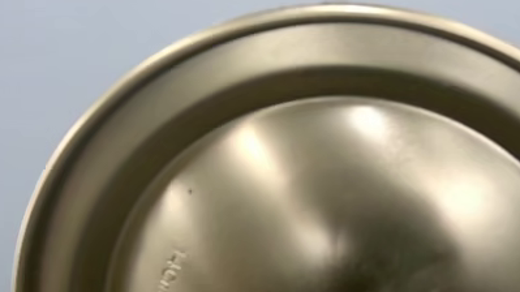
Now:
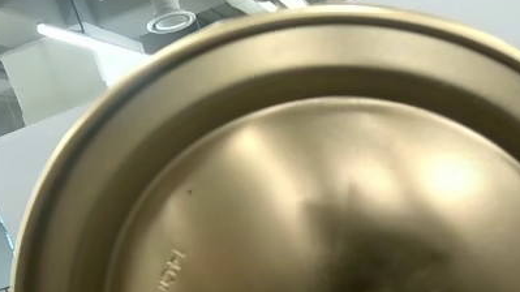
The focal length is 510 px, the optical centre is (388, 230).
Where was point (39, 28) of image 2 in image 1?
out of view
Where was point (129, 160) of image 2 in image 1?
moved
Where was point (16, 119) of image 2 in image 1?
out of view
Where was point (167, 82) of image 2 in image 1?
moved
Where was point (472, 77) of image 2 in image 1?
moved
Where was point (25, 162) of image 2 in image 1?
out of view
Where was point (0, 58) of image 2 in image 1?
out of view
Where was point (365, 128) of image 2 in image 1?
moved
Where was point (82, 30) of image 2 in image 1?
out of view
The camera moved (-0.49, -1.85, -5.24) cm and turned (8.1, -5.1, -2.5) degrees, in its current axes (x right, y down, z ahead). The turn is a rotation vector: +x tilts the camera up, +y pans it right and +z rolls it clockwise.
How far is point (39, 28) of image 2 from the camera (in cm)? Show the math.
Match in image 1: out of view, so can't triangulate
Depth by eye ~ 359.0 cm
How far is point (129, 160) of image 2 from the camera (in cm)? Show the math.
Match in image 1: it moved, so can't triangulate
Depth by eye ~ 14.7 cm
